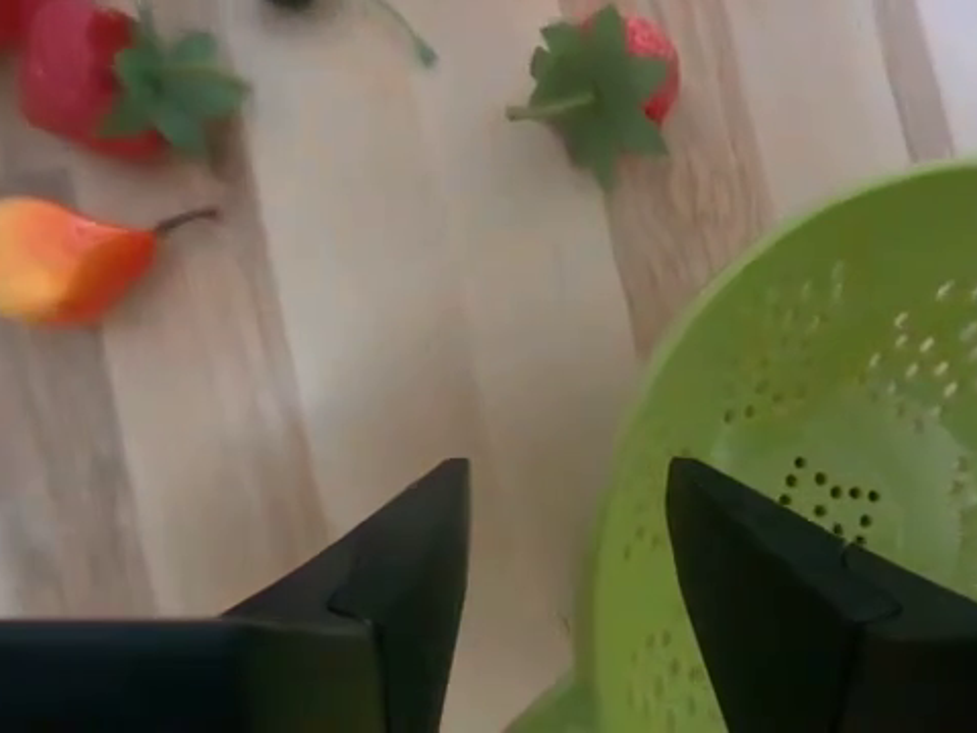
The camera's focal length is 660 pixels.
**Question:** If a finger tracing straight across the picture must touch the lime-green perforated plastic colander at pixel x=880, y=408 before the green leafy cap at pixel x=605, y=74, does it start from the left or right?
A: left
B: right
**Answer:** B: right

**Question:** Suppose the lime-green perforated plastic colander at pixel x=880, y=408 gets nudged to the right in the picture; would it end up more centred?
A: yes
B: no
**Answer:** B: no

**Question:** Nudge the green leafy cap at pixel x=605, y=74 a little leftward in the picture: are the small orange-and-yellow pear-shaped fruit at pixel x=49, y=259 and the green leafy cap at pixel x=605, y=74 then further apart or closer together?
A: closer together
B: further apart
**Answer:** A: closer together

